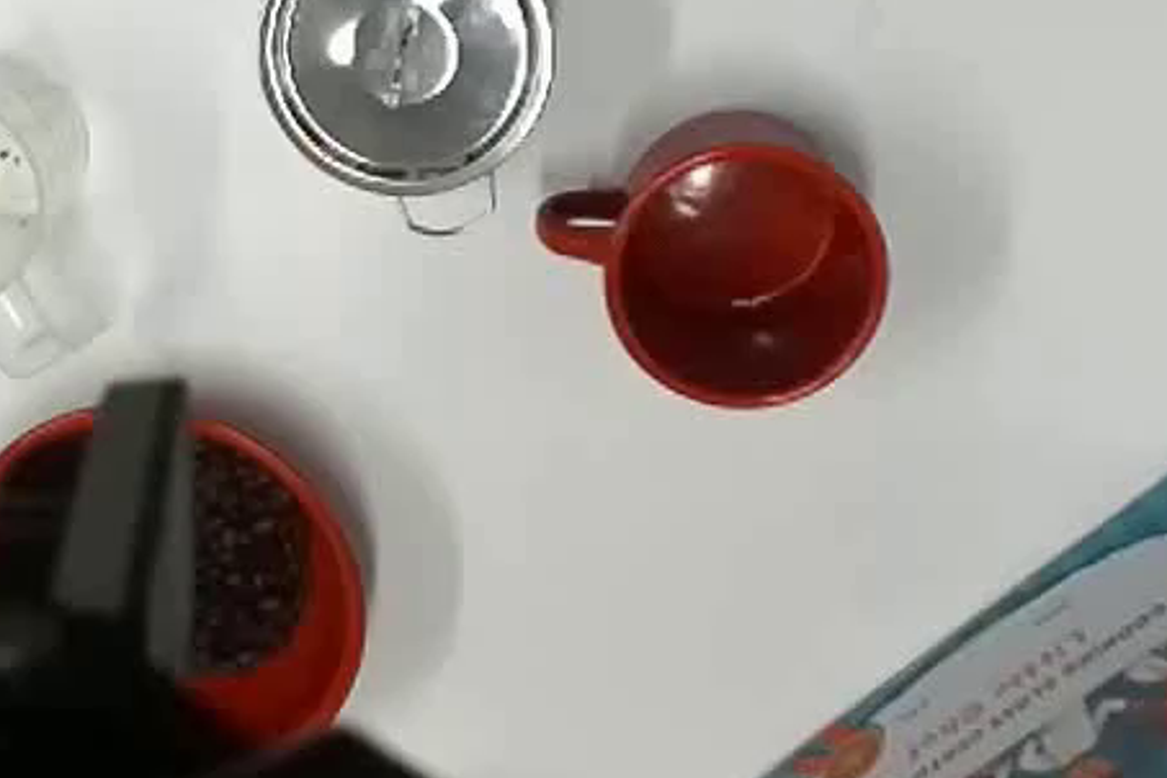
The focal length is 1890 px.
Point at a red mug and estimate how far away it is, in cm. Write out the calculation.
Location: (735, 243)
Edges: (649, 151), (829, 383)
Size in pixels = sqrt((829 - 649)^2 + (383 - 151)^2) = 294 px
Actual size: about 9.9 cm
Distance = focal length * actual size / size in pixels = 1890 * 9.9 / 294 = 63.6 cm
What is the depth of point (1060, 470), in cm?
70.7
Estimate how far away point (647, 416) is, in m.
0.729
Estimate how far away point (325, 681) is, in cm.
74.3
